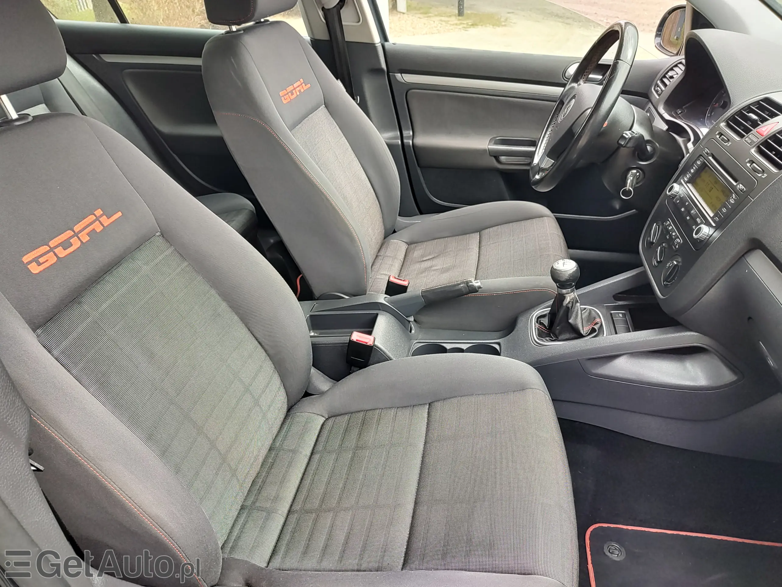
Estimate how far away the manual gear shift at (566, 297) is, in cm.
97.3
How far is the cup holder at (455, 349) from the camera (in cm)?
110.5
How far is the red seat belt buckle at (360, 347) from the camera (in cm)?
99.4
